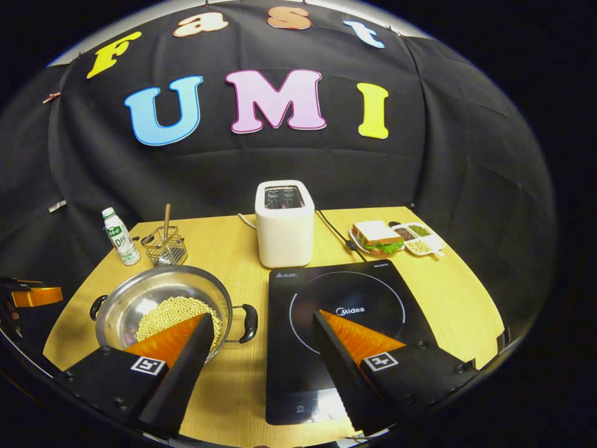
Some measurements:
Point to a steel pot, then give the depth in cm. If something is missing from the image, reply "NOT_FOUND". (142, 291), 30.5 centimeters
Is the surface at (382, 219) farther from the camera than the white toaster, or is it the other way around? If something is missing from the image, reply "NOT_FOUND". The surface at (382, 219)
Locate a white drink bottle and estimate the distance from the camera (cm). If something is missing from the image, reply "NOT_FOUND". (120, 236), 40.0 centimeters
